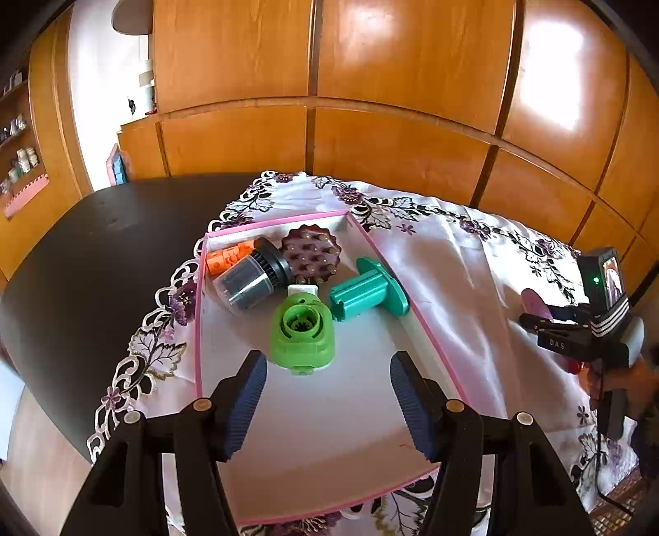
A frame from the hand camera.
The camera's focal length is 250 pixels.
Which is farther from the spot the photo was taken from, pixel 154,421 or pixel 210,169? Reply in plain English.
Measured from the camera, the farther of pixel 154,421 and pixel 210,169 is pixel 210,169.
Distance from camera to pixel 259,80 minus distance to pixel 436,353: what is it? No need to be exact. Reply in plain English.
From the viewpoint, pixel 259,80 is farther than pixel 436,353 by approximately 165 mm.
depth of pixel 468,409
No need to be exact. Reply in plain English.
Pixel 468,409 sits 69 mm from the camera.
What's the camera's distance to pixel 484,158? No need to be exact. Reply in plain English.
The camera depth at pixel 484,158 is 406 mm.
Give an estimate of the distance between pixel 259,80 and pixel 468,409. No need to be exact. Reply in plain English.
Pixel 259,80 and pixel 468,409 are 558 mm apart.
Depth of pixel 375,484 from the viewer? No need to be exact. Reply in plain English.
Pixel 375,484 lies at roughly 139 mm from the camera.
